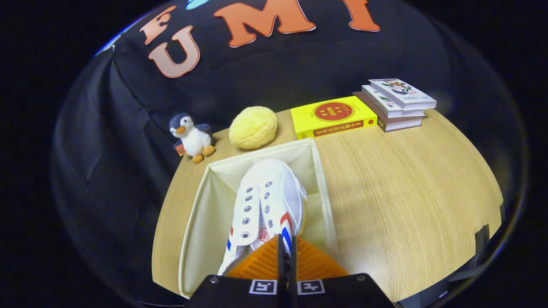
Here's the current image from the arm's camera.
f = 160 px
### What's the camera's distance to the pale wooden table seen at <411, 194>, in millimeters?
About 246 millimeters.

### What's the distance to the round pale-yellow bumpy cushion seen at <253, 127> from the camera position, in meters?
The depth is 0.478 meters.

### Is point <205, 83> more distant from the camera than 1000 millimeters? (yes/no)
No

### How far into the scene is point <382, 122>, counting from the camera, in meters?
Point <382, 122> sits about 0.408 meters away.

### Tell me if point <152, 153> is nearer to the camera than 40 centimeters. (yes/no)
No

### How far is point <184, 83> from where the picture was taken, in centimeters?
It's roughly 67.7 centimeters from the lens.

